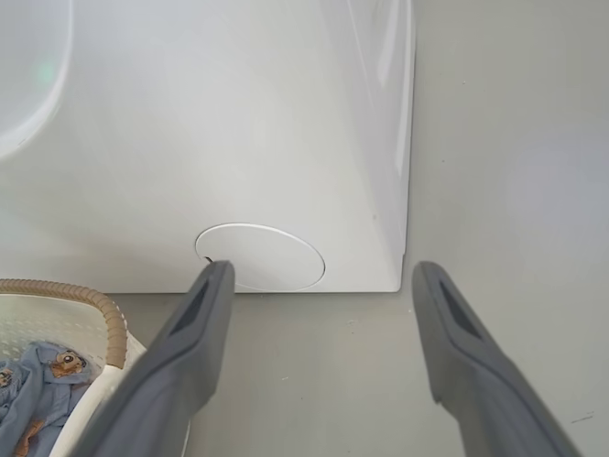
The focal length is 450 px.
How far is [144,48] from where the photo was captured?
203 mm

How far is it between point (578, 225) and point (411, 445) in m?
0.225

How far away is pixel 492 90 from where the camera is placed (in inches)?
19.36

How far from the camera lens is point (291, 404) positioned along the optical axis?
36.5 cm

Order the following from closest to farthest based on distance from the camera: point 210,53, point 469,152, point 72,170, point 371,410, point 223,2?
point 223,2 < point 210,53 < point 72,170 < point 371,410 < point 469,152

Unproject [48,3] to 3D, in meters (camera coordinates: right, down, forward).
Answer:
(-0.121, -0.107, 0.202)

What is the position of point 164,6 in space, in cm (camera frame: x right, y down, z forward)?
(-6.0, -9.5, 18.4)

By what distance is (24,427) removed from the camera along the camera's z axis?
0.389 metres

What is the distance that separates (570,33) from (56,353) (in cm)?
65.1

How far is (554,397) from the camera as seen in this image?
0.307 metres

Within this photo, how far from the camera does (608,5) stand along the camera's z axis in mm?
508

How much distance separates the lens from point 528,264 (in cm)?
36.6

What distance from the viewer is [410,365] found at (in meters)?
0.351

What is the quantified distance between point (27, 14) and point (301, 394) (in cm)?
31.6

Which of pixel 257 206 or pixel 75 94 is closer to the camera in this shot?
pixel 75 94

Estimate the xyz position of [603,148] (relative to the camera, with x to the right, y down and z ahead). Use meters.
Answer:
(0.280, -0.074, 0.404)

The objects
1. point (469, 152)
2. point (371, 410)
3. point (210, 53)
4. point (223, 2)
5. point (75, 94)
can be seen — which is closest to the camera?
point (223, 2)

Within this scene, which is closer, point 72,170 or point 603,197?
point 72,170

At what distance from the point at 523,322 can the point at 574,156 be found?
7.05 inches

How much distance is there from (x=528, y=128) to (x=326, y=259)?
268mm

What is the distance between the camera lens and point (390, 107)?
0.333m

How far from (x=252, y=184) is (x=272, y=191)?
0.53 inches

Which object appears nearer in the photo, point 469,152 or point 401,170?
point 401,170
